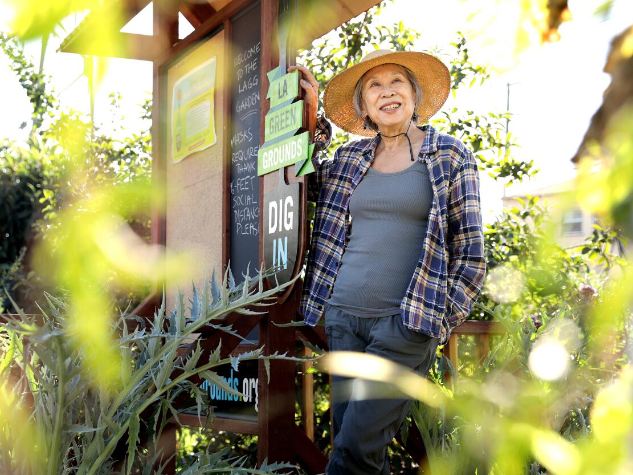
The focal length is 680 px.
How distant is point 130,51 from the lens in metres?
0.50

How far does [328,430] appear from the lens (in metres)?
3.80

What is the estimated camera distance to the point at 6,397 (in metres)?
1.68

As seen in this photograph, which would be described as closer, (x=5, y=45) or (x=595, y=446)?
(x=595, y=446)

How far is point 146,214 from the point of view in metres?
4.82

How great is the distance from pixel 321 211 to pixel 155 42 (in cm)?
191

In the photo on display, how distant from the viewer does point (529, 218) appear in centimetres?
383

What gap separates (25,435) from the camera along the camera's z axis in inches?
61.6

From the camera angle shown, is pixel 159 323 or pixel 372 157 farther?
pixel 372 157

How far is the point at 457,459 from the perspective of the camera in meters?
1.82

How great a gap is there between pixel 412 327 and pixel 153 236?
2293 millimetres

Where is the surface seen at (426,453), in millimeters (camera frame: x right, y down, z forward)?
(414, 812, 2555)

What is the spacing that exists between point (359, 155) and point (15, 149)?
604 cm

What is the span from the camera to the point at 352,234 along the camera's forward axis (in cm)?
223

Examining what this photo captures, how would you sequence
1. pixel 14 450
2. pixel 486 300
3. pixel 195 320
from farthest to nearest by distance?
1. pixel 486 300
2. pixel 195 320
3. pixel 14 450

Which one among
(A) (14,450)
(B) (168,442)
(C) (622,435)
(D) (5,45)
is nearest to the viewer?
(C) (622,435)

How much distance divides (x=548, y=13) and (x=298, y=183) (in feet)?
6.92

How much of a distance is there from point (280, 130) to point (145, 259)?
174 centimetres

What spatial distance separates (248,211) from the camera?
124 inches

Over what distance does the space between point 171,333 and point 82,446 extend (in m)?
0.36

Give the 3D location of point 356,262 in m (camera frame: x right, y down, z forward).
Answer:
(0.13, 0.08, 2.14)

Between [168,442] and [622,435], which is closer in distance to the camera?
[622,435]

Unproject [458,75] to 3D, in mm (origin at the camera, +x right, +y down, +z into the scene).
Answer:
(811, -925, 3883)
